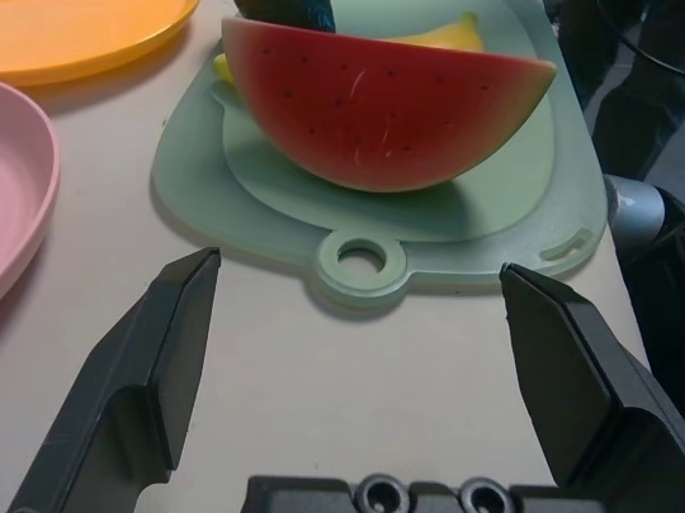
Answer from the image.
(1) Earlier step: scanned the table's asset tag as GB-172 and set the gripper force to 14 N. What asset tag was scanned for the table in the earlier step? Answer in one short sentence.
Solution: The table's asset tag was scanned as GB-172.
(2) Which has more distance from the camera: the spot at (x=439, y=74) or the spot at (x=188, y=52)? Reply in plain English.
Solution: It would be the spot at (x=188, y=52).
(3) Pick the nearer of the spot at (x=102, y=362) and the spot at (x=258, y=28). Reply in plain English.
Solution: I'd say the spot at (x=102, y=362).
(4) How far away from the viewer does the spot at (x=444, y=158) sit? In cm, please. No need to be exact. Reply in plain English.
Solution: I'd say 20 cm.
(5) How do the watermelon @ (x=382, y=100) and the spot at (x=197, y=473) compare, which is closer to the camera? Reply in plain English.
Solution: The spot at (x=197, y=473) is in front.
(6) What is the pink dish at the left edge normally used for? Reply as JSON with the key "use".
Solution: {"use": "holding food"}
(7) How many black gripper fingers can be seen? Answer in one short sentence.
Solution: There are two black gripper fingers.
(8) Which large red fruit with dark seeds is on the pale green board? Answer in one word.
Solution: Watermelon
